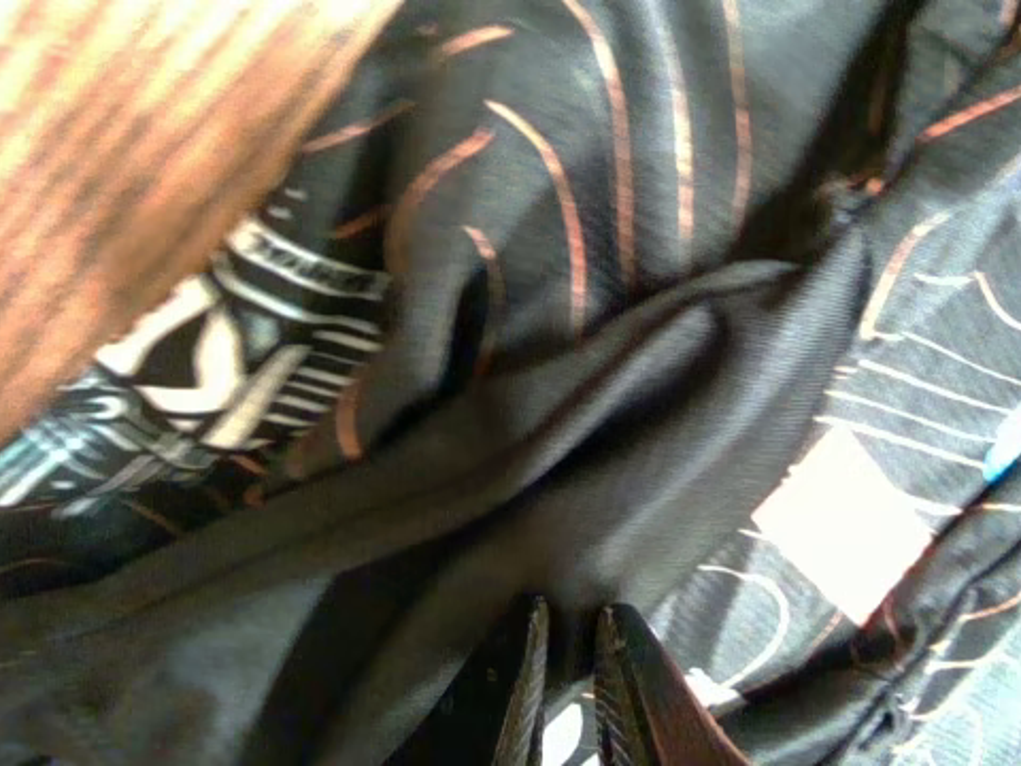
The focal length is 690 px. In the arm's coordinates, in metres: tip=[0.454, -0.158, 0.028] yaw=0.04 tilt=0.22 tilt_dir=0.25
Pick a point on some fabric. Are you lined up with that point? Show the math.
Fabric: at (832, 267)
Where the gripper would land: (569, 628)
Error right in the picture ≈ 0.031 m
Error up in the picture ≈ 0.050 m
Picture right, in the arm's axes = (cos(yaw), sin(yaw)) = (cos(0.04), sin(0.04)) = (0.999, 0.040)
Picture up, in the arm's axes = (-sin(yaw), cos(yaw)) = (-0.040, 0.999)
Move = error right × picture right + error up × picture up = 0.031 × (0.999, 0.040) + 0.050 × (-0.040, 0.999) = (0.029, 0.051) m
Target = tip + move = (0.454, -0.158) + (0.029, 0.051) = (0.483, -0.107) m
Distance to move = √(0.029² + 0.051²) = 0.059 m
Lined up (within 0.02 m)? 0.059 ≥ 0.02, so no
